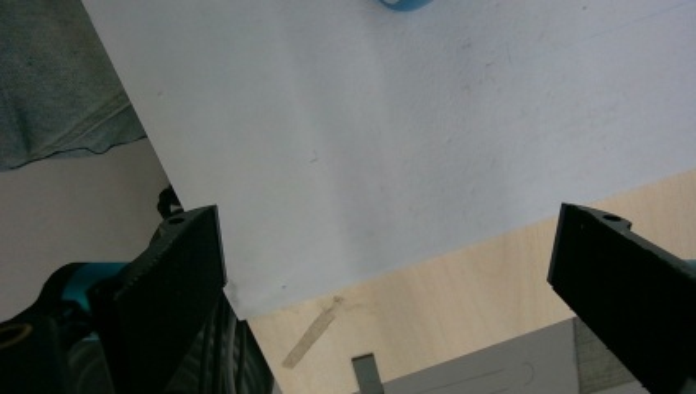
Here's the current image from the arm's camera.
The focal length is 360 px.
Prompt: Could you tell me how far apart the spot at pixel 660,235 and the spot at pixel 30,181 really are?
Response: In the real scene, the spot at pixel 660,235 and the spot at pixel 30,181 are separated by 115.6 centimeters, point to point.

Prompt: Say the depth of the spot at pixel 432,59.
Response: The range from the camera to the spot at pixel 432,59 is 24.4 centimeters.

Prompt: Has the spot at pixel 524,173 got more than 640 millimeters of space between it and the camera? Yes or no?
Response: No.

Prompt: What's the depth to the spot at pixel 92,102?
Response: From the lens, the spot at pixel 92,102 is about 30.2 centimeters away.

